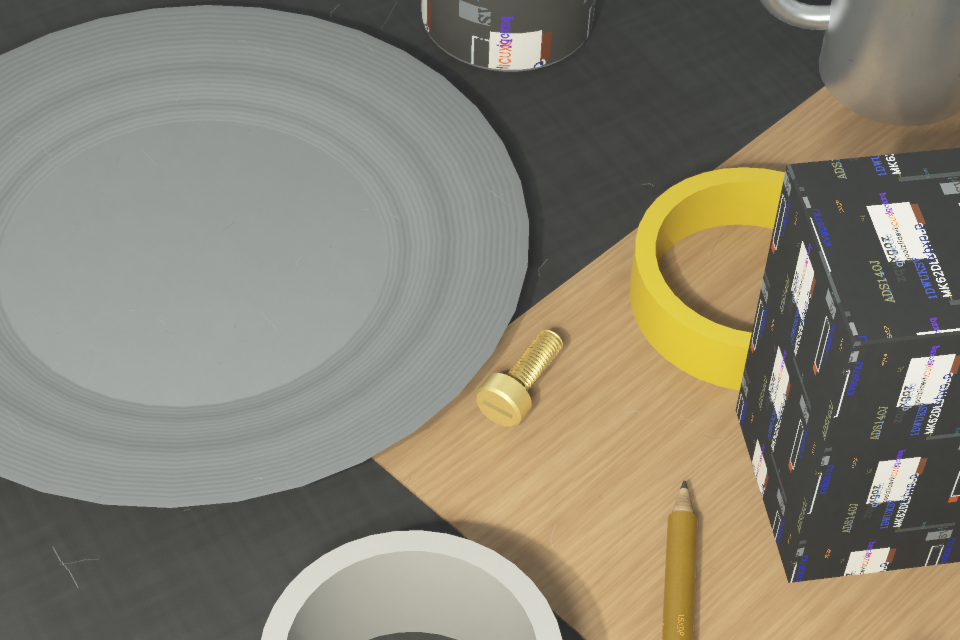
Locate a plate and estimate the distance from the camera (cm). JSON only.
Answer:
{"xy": [238, 253], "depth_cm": 73.2}

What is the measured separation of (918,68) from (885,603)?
0.772 feet

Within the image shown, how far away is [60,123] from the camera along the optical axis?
0.77 m

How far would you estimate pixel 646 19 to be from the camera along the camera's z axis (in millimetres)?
833

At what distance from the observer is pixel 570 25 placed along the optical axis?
79.7 centimetres

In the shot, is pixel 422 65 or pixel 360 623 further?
pixel 422 65

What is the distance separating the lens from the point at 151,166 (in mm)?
761

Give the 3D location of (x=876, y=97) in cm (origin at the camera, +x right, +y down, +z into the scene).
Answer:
(16.2, -9.1, 78.5)

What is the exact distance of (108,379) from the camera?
69.1 centimetres

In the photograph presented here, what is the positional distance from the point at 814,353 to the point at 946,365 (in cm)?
4.2

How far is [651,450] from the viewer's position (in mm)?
682

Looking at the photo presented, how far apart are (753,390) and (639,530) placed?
0.06 meters

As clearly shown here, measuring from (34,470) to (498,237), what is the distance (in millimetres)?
193

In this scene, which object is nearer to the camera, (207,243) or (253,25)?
(207,243)

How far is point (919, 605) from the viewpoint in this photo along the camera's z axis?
0.64 meters

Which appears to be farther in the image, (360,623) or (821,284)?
(360,623)

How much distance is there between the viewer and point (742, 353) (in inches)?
26.96

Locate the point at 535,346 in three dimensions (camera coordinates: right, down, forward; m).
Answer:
(0.020, 0.010, 0.694)
